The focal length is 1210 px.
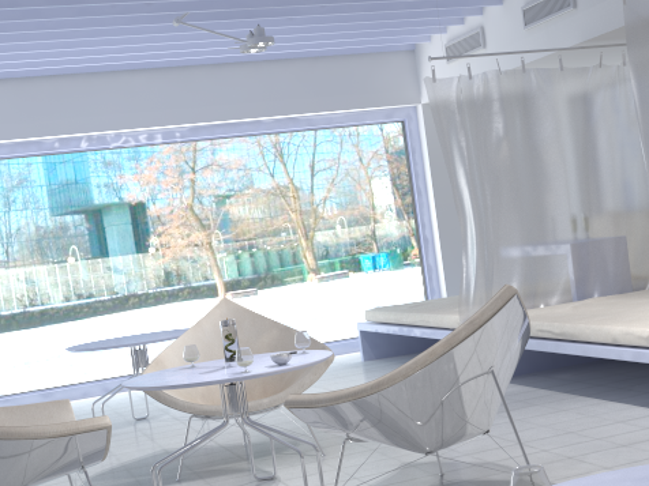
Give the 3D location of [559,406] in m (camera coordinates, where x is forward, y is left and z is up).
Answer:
(5.94, -1.17, -0.82)

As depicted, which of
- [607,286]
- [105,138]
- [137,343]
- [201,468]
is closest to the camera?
[201,468]

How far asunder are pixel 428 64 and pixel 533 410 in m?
4.65

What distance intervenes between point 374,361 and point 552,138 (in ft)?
8.52

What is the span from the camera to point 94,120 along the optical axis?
9489 mm

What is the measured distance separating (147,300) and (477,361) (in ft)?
24.9

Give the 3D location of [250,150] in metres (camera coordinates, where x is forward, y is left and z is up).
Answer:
(11.64, 0.69, 0.87)

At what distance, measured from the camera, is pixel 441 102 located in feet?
23.9

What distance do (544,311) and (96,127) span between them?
4.17m

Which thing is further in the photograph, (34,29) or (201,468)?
(34,29)

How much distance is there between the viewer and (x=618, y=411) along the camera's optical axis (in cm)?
555

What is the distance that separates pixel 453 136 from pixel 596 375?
1.67 metres

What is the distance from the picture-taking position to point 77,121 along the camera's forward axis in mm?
9451

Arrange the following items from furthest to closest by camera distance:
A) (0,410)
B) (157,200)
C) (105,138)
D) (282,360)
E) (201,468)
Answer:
(157,200)
(105,138)
(201,468)
(0,410)
(282,360)

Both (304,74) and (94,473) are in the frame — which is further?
(304,74)

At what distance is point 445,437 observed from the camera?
412cm

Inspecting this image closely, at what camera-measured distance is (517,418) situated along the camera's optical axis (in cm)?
577

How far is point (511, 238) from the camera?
7.37 m

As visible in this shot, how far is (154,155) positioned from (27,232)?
1.31 m

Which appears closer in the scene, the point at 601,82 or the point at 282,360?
the point at 282,360

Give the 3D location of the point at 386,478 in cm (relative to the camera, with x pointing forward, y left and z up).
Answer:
(483, -25, -95)

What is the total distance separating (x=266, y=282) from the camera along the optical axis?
11.6 m

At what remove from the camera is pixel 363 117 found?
10238 millimetres
